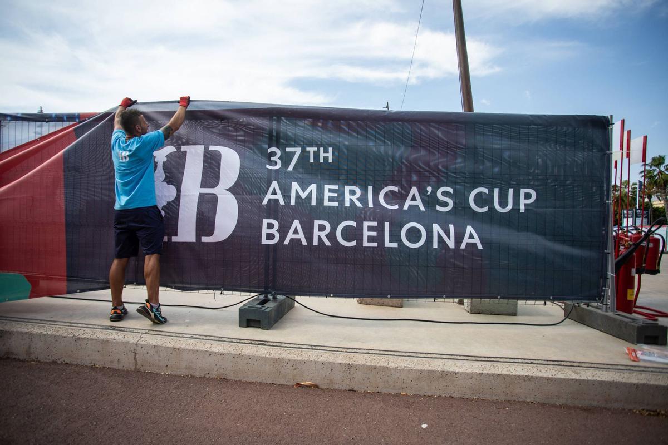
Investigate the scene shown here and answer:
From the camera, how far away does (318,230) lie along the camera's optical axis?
361 cm

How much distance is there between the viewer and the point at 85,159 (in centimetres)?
389

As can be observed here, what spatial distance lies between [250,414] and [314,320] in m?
1.41

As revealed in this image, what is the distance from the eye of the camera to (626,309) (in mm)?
4246

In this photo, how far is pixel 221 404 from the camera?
2.48m

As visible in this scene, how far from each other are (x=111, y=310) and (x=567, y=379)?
380cm

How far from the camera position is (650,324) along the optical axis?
3.12m

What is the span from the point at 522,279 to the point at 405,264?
1086mm

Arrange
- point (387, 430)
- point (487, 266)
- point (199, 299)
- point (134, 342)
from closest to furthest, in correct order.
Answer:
point (387, 430)
point (134, 342)
point (487, 266)
point (199, 299)

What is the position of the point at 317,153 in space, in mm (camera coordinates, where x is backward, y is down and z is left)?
(-3666, -654, 160)

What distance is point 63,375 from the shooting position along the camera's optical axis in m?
2.85

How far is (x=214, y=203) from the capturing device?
12.1 feet

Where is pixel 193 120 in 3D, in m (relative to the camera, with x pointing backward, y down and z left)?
(-3.79, -0.99, 1.37)

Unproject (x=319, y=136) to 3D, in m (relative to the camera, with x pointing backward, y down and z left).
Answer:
(-3.68, -0.81, 0.14)

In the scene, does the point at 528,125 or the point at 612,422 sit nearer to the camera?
the point at 612,422

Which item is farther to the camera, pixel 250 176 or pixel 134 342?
pixel 250 176

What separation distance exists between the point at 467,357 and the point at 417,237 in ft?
3.84

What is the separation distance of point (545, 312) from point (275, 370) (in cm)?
335

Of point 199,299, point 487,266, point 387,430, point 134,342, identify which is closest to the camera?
point 387,430

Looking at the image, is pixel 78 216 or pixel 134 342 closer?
pixel 134 342

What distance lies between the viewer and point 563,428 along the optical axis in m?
2.27

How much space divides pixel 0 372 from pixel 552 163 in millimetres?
4835

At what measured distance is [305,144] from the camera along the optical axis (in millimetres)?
3676
